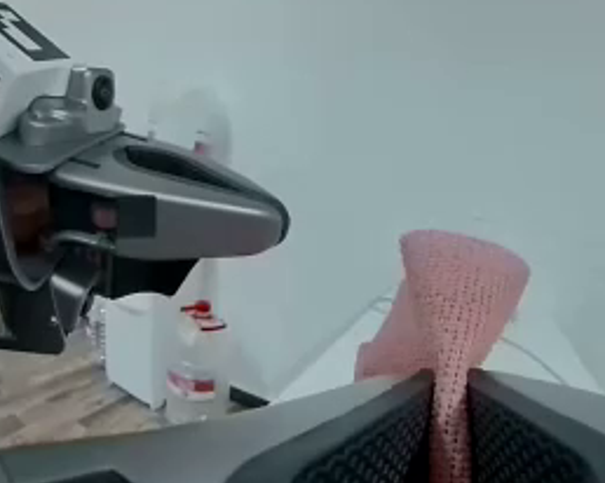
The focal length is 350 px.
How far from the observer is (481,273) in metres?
0.11

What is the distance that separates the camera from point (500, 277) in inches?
4.18

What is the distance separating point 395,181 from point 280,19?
2.919 ft

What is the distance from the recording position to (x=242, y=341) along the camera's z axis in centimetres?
168.0

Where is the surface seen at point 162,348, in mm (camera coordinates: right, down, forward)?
(-591, 434, 1568)

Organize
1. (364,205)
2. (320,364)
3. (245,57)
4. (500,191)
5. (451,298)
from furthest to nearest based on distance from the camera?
(245,57) > (364,205) > (500,191) > (320,364) > (451,298)

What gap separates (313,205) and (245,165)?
36.7 centimetres

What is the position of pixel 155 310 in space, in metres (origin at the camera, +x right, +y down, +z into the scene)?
(-0.588, 0.272, 1.514)

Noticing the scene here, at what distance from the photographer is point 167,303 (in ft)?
5.07

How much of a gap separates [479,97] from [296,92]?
743 millimetres

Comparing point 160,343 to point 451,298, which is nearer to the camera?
point 451,298

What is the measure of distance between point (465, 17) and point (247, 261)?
1.34 meters

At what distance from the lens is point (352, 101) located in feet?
4.37

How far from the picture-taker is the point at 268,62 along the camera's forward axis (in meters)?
1.50

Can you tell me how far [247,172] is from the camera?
158.7cm

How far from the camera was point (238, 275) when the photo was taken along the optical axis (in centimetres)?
165.3

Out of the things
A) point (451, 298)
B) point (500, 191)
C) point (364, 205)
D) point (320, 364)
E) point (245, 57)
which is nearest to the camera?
point (451, 298)

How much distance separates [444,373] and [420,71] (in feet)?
4.40

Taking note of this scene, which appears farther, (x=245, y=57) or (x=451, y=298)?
(x=245, y=57)

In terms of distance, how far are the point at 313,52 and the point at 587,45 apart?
1.11 m

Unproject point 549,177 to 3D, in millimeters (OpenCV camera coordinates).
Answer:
(838, -218, 1008)

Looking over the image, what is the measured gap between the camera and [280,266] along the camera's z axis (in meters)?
1.54

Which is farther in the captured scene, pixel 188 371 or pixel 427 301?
pixel 188 371
